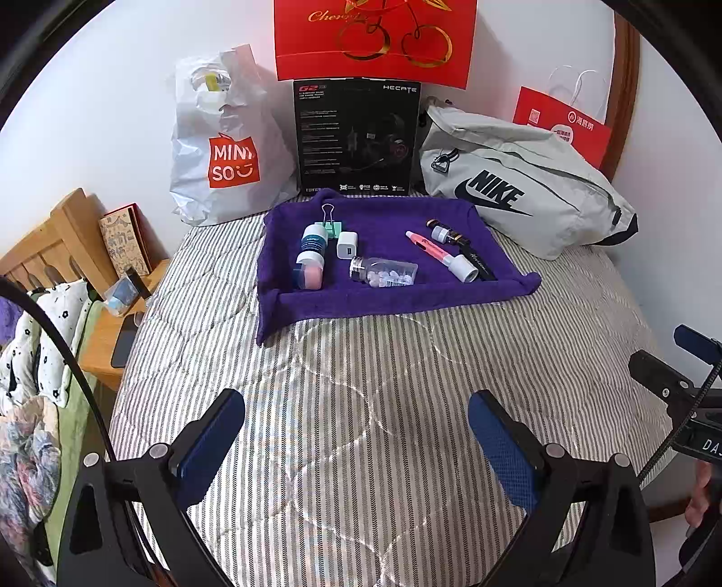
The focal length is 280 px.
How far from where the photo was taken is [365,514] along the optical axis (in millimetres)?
195

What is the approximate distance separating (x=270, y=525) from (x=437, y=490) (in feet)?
0.508

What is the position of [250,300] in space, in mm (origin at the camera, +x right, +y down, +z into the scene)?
(-140, -16, 347)

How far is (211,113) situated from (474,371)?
1.547ft

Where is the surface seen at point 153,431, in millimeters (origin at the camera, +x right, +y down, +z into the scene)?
(-229, 134, 229)

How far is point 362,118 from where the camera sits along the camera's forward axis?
38.5 centimetres

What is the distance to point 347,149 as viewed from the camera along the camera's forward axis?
0.432m

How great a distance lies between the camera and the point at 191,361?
289 mm

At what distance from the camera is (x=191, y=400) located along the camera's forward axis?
258 mm

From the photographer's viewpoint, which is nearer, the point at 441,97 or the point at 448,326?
the point at 448,326

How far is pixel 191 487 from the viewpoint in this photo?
0.060 metres

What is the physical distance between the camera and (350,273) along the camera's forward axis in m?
0.340

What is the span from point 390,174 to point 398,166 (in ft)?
0.074

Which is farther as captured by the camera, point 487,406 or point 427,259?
point 427,259

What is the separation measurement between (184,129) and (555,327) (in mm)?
638

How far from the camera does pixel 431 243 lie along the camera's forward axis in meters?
0.390

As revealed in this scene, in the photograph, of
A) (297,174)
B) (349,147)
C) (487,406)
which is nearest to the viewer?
(487,406)

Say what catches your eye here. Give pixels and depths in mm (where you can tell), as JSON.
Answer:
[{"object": "Miniso shopping bag", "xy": [226, 149], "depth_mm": 339}, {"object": "wooden headboard", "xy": [59, 244]}, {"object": "headset box", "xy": [357, 140], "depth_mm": 419}, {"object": "grey Nike bag", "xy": [510, 185], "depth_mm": 371}]
